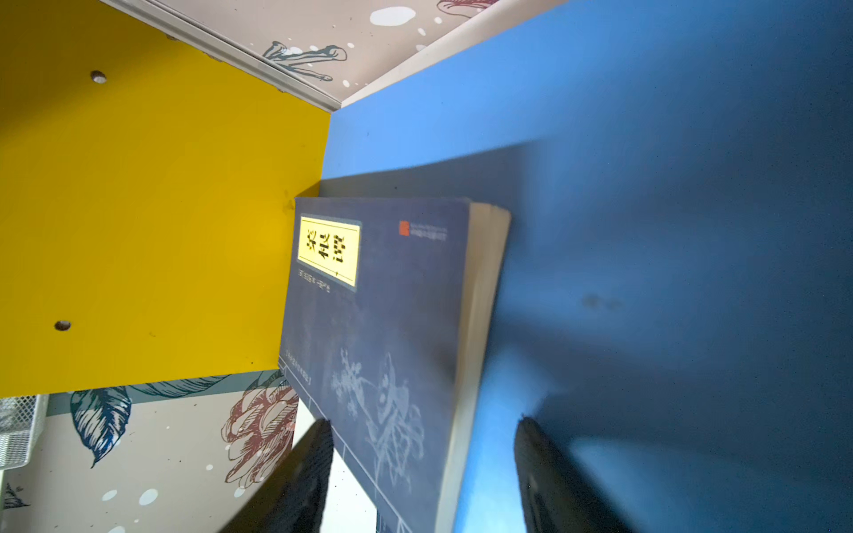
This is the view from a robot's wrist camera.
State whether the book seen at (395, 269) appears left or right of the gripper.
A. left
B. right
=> A.
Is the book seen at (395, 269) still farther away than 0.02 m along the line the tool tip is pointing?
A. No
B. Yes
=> B.
